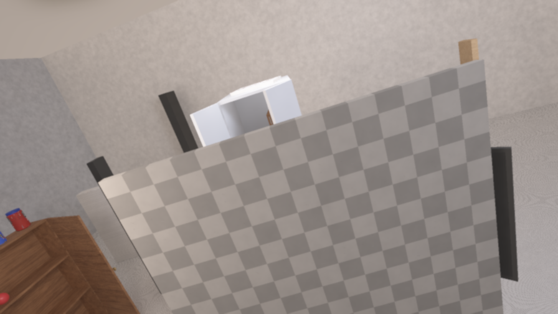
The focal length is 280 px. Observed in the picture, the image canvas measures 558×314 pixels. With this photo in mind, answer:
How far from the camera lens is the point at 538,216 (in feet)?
6.176

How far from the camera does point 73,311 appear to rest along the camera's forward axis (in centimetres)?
219.2

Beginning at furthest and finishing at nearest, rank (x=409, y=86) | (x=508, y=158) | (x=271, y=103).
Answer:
(x=271, y=103)
(x=508, y=158)
(x=409, y=86)

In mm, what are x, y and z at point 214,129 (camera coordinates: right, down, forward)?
(-243, -105, 1066)

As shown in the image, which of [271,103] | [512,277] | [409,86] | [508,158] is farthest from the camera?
[271,103]

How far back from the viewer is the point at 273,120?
3.309 feet

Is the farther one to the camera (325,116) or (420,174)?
(420,174)

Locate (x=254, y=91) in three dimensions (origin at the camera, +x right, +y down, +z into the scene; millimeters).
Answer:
(-94, -249, 1083)

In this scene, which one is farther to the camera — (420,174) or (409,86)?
(420,174)

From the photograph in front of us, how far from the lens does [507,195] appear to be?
0.574 m

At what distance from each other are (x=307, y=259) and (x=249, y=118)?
3.126ft

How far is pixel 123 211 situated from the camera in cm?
55.2

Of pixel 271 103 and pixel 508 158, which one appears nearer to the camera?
pixel 508 158

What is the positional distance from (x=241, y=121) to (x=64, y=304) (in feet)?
6.431

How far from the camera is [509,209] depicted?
1.911ft

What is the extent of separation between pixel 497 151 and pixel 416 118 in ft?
0.624

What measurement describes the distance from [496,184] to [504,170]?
0.114ft

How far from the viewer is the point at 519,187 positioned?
219.8 centimetres

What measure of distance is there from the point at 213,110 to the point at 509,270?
982mm

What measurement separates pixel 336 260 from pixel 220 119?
27.91 inches

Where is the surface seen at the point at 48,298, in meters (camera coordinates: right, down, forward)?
(-1.672, 1.025, 2.054)

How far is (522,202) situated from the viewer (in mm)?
2049

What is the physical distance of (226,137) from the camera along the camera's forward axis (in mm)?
1118
